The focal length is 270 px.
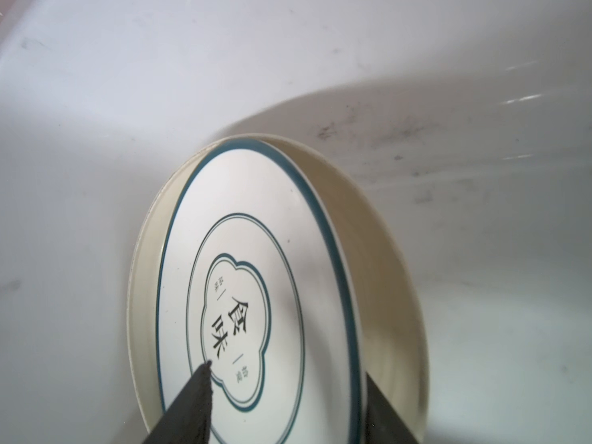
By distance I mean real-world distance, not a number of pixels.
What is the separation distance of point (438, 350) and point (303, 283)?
0.09 m

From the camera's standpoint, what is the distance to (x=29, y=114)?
0.15 metres

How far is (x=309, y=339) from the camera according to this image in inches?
4.16

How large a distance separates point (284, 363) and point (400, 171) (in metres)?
0.12

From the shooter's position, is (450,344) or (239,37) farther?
(450,344)

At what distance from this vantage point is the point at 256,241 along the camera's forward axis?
0.14m

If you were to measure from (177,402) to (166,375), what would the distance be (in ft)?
0.46

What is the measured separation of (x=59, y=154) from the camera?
0.16 meters

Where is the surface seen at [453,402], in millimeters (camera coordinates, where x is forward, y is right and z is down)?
(141, 79, 85)

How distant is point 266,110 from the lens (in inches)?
6.35

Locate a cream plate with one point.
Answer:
[387,252]

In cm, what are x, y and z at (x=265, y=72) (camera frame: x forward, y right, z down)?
(13.3, -1.5, -6.9)

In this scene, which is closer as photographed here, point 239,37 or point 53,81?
point 239,37

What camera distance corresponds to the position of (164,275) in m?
0.19

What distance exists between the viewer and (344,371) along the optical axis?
3.53 inches

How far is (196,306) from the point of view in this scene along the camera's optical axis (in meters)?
0.17

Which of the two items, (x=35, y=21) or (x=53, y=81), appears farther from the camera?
(x=53, y=81)

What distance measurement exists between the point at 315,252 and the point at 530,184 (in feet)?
0.37
